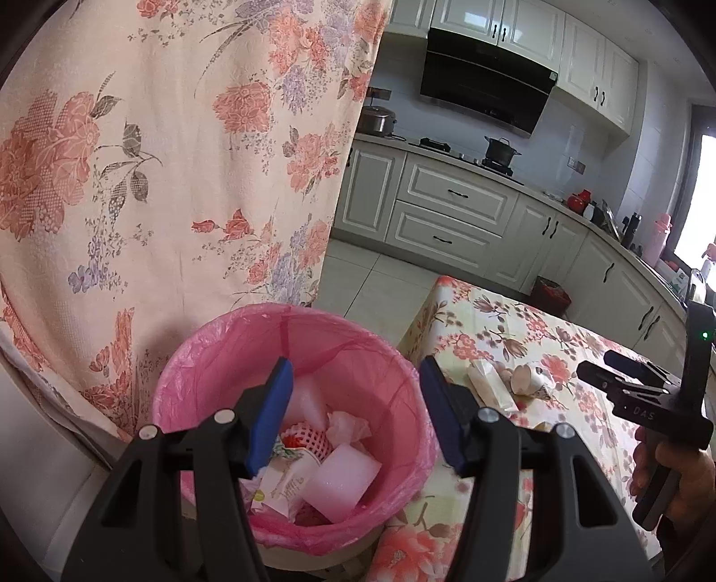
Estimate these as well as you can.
(1) From where the camera is, is the spot at pixel (419, 437) the more distant one compared to the spot at pixel (360, 335)? Return a boolean.
Solution: false
(2) How far are the spot at pixel (209, 275) and the spot at pixel (245, 415) from each other?
Solution: 29.7 centimeters
(3) What's the distance from my viewpoint to the spot at pixel (315, 202)?
Solution: 56.1 centimeters
(4) What's farther from the viewpoint: the spot at pixel (522, 300) or the spot at pixel (288, 454)?
Solution: the spot at pixel (522, 300)
(5) Find the real distance, not the image one, between the spot at pixel (288, 454) and the spot at pixel (522, 300).
Solution: 197.9 centimeters
